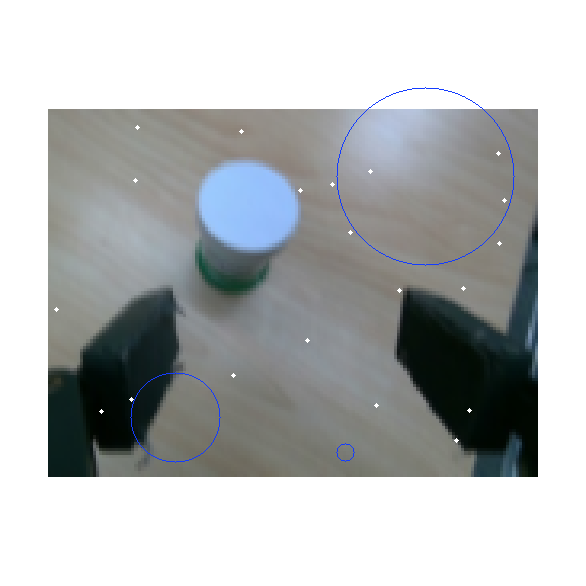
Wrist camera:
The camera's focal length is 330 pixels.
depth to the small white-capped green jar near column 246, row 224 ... 126 mm
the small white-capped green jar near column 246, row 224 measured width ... 37 mm
